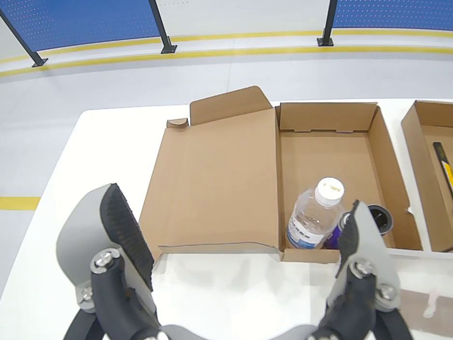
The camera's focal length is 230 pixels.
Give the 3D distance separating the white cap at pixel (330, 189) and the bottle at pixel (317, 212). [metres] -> ~0.038 metres.
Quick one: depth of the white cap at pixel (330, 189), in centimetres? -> ~26.3 centimetres.
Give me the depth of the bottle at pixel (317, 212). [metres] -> ~0.288 metres.
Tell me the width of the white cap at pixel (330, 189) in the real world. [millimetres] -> ~31 millimetres.
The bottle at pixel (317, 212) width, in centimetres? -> ~5.9 centimetres.
